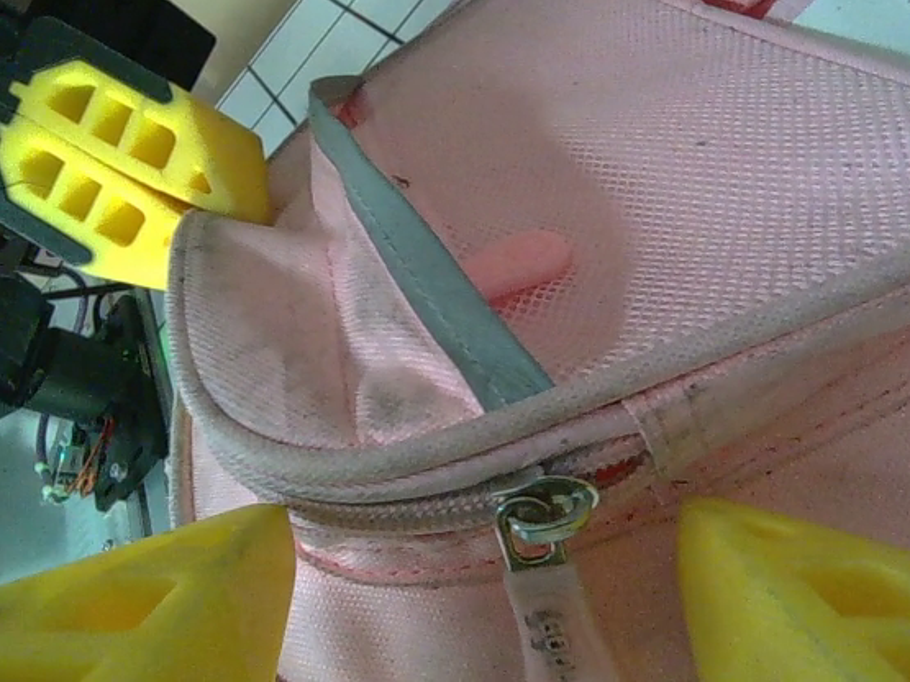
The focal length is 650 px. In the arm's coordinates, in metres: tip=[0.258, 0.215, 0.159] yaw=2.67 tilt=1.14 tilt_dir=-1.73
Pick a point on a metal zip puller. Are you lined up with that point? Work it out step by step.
Metal zip puller: pixel (548, 510)
Going straight down, the gripper lands at: (479, 534)
Error right in the picture ≈ 0.010 m
Error up in the picture ≈ 0.002 m
Picture right, in the arm's axes = (cos(yaw), sin(yaw)) = (cos(2.67), sin(2.67)) = (-0.891, 0.454)
Picture up, in the arm's axes = (-sin(yaw), cos(yaw)) = (-0.454, -0.891)
Move = error right × picture right + error up × picture up = 0.010 × (-0.891, 0.454) + 0.002 × (-0.454, -0.891) = (-0.010, 0.003) m
Goal = tip + move = (0.258, 0.215) + (-0.010, 0.003) = (0.248, 0.218) m
Distance to move = √((-0.010)² + 0.003²) = 0.010 m
Lined up (within 0.02 m)? 0.010 < 0.02, so yes
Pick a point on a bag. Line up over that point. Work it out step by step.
Bag: pixel (641, 246)
Going straight down, the gripper lands at: (479, 534)
Error right in the picture ≈ 0.027 m
Error up in the picture ≈ 0.049 m
Picture right, in the arm's axes = (cos(yaw), sin(yaw)) = (cos(2.67), sin(2.67)) = (-0.891, 0.454)
Picture up, in the arm's axes = (-sin(yaw), cos(yaw)) = (-0.454, -0.891)
Move = error right × picture right + error up × picture up = 0.027 × (-0.891, 0.454) + 0.049 × (-0.454, -0.891) = (-0.046, -0.031) m
Goal = tip + move = (0.258, 0.215) + (-0.046, -0.031) = (0.212, 0.184) m
Distance to move = √((-0.046)² + (-0.031)²) = 0.055 m
Already lined up (within 0.02 m)? 0.055 ≥ 0.02, so no
